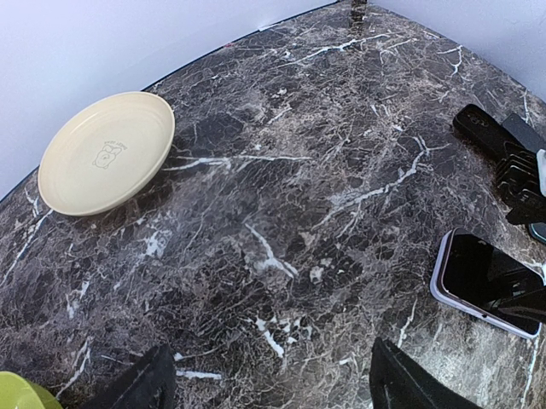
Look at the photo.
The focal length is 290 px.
Assess: does a 20 inches forward motion of the gripper take the fingertips past the tan plate seen at (108, 151)? (yes/no)
Answer:
Yes
Judging by the image, which way, down or up, should the white phone case seen at (455, 302) go to reach the tan plate seen at (108, 151)?
Answer:
Up
From where the camera sits, is the tan plate seen at (108, 151) closer or farther than the white phone case seen at (455, 302)?
Answer:
Farther
In the camera view, which horizontal direction from the tan plate seen at (108, 151) is the gripper in?
Answer:
Right
Which direction, right or left, gets the tan plate seen at (108, 151) over to the white phone case seen at (455, 302)?
Answer:
Right
